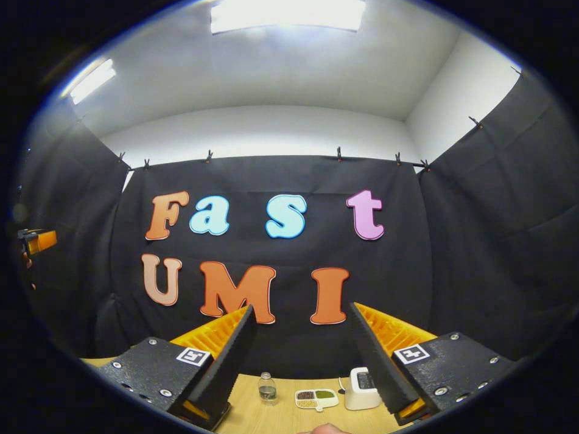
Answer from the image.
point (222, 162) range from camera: 733 mm
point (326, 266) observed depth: 602 mm
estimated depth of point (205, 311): 549 mm
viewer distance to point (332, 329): 543 mm
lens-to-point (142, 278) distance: 593 mm
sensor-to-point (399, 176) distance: 725 mm
